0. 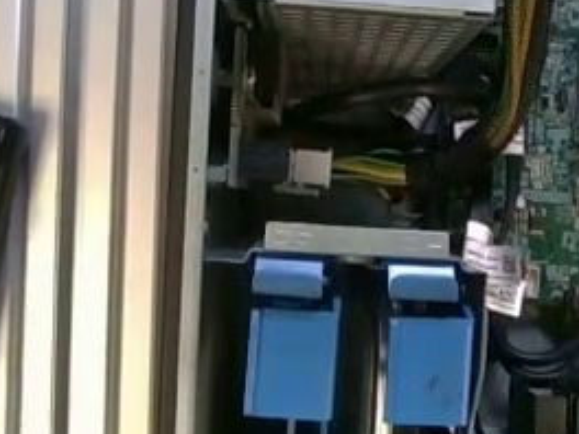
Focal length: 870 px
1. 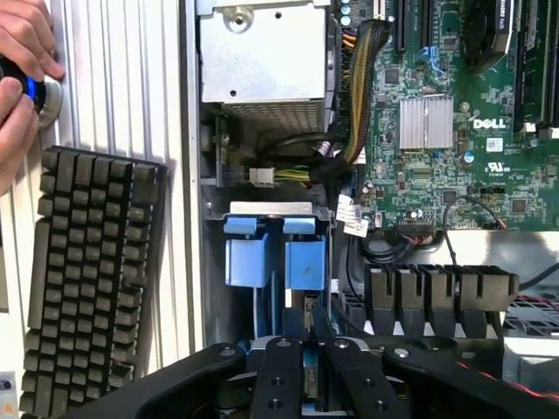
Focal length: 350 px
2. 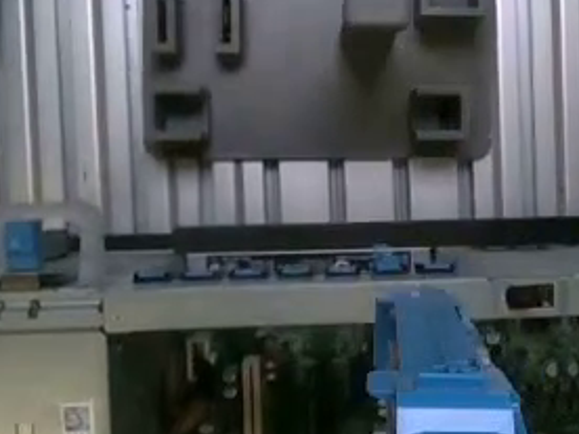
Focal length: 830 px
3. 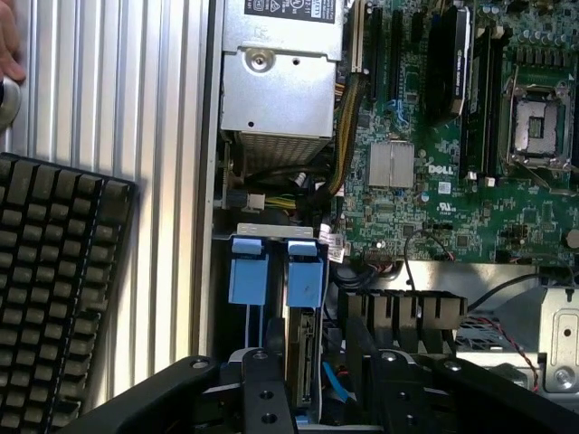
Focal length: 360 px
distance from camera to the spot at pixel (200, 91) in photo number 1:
0.178 metres
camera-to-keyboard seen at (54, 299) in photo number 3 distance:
0.324 metres
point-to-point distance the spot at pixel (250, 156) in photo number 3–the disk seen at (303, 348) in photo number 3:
0.143 metres
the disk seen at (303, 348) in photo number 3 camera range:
0.217 metres
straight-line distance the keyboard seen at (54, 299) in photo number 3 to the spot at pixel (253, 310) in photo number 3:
0.209 metres
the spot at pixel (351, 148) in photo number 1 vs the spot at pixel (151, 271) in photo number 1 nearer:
the spot at pixel (351, 148) in photo number 1
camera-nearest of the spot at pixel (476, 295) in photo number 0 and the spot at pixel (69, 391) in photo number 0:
the spot at pixel (476, 295) in photo number 0
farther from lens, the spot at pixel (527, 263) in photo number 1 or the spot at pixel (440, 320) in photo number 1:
the spot at pixel (527, 263) in photo number 1
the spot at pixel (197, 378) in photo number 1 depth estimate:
0.089 metres
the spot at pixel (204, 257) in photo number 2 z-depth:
0.487 metres
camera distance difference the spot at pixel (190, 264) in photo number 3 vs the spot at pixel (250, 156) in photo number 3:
0.092 metres
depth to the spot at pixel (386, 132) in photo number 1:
0.307 metres
